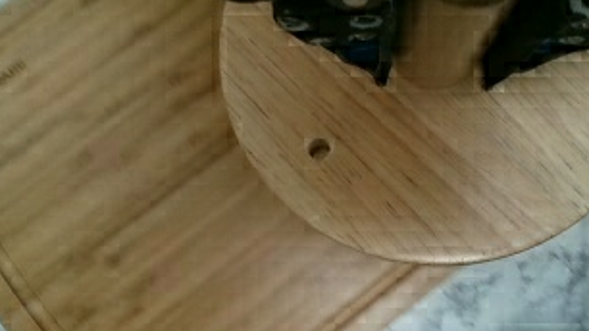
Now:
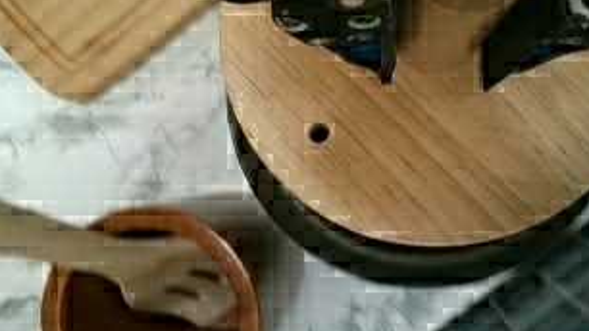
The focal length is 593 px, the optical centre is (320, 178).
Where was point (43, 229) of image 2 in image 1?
out of view
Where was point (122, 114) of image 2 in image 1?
out of view
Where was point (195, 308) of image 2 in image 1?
out of view
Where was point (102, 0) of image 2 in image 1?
out of view
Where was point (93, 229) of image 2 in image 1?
out of view
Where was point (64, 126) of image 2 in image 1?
out of view
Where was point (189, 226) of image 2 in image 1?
out of view
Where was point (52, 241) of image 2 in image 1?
out of view
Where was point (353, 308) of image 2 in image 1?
out of view
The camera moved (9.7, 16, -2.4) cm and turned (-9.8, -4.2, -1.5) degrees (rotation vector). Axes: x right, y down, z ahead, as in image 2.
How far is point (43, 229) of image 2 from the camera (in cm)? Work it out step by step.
In image 1: out of view, so can't triangulate
Depth ≈ 20.0 cm
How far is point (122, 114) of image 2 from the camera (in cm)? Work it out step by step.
In image 1: out of view, so can't triangulate
Depth ≈ 38.5 cm
